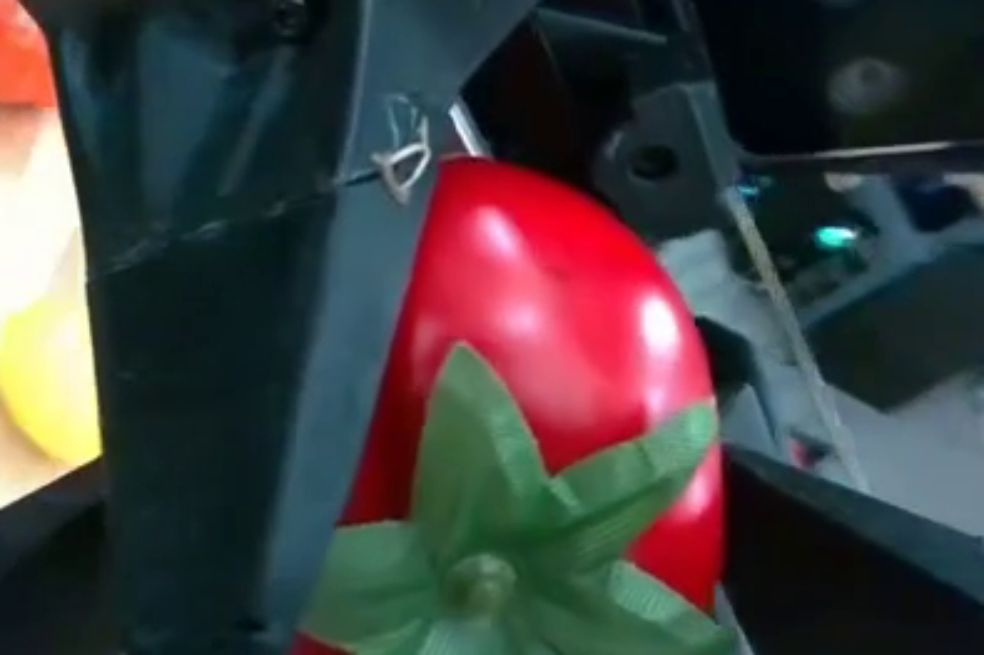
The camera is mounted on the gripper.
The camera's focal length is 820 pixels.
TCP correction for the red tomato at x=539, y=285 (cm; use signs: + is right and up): 0.5, 3.5
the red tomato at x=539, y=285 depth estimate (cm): 7.6
